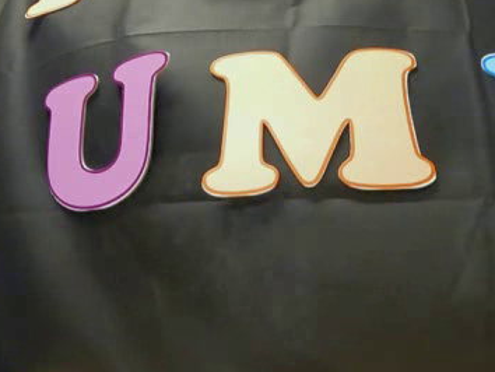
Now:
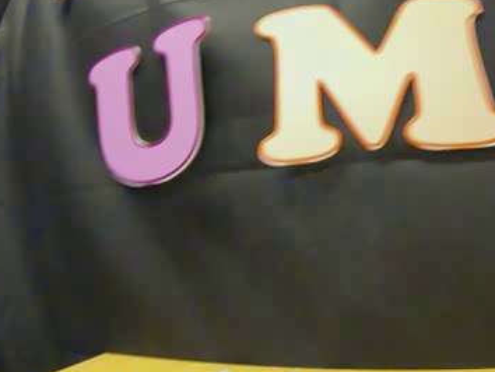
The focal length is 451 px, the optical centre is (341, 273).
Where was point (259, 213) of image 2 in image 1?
[196, 242]
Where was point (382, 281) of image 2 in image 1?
[308, 312]
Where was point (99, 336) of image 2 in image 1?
[24, 360]
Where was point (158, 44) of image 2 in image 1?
[117, 74]
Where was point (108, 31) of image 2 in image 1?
[71, 57]
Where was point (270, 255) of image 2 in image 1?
[201, 283]
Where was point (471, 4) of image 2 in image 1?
[407, 59]
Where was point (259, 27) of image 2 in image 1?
[213, 67]
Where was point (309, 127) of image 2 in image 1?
[250, 163]
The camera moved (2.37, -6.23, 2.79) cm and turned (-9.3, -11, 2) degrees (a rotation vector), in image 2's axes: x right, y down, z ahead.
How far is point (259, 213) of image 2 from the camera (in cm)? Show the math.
In image 1: (196, 242)
Lens distortion: too large to triangulate
Depth by eye: about 72.4 cm
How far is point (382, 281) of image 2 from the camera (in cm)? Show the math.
In image 1: (308, 312)
Lens distortion: too large to triangulate
Depth by eye: about 69.9 cm
